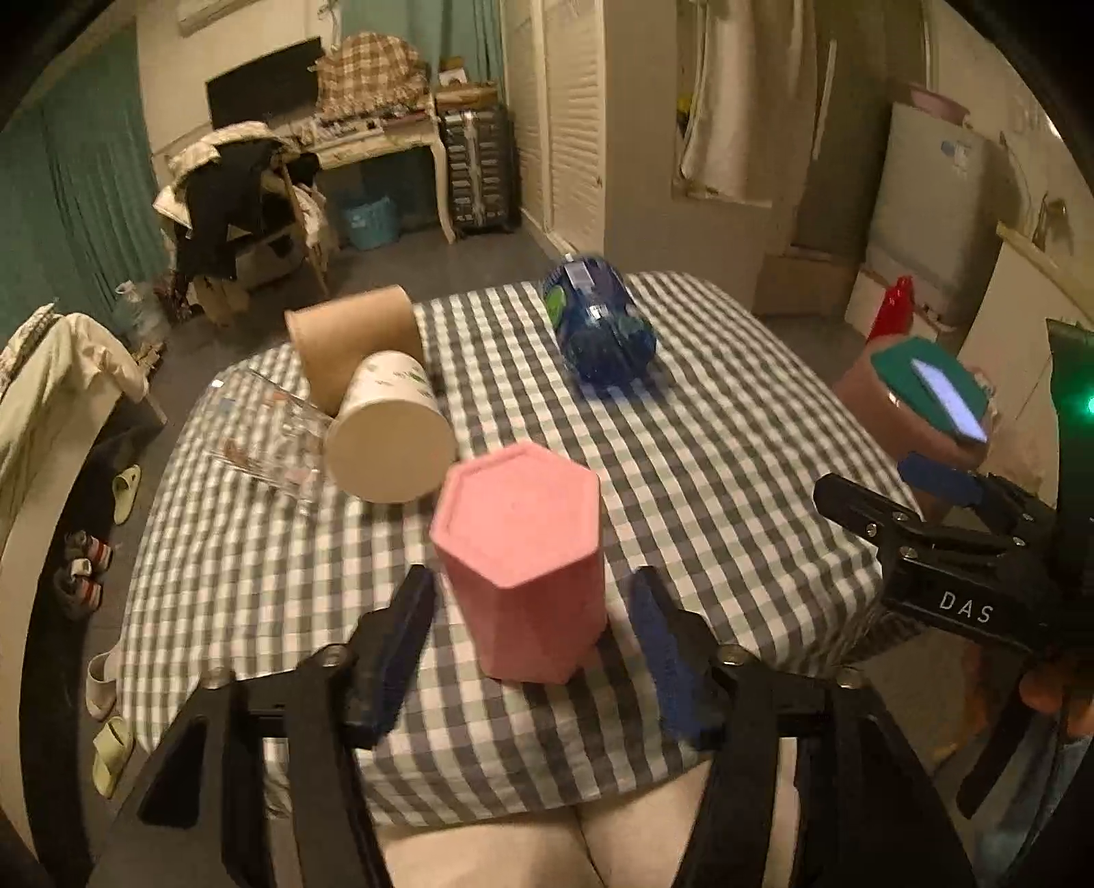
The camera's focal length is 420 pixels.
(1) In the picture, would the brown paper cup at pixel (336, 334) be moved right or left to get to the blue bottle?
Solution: right
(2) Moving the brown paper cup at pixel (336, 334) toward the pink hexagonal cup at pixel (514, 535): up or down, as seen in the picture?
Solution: down
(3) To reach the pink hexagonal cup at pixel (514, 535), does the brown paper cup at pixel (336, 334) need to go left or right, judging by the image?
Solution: right
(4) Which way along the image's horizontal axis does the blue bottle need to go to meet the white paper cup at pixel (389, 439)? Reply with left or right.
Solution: left
